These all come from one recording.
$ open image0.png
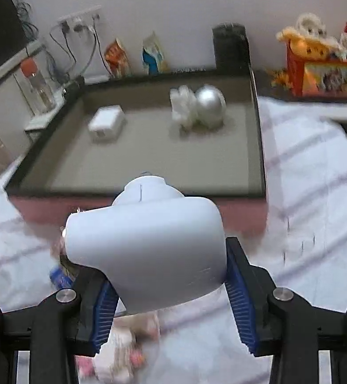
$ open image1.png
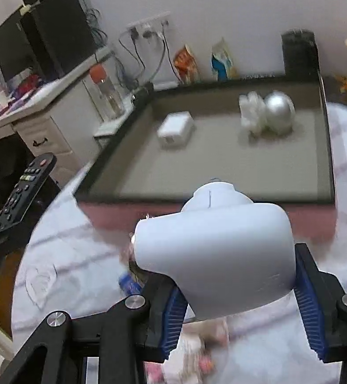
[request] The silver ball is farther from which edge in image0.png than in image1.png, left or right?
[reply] right
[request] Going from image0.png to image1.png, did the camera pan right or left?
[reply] left
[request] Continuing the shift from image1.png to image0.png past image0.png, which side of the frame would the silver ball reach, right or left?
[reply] left
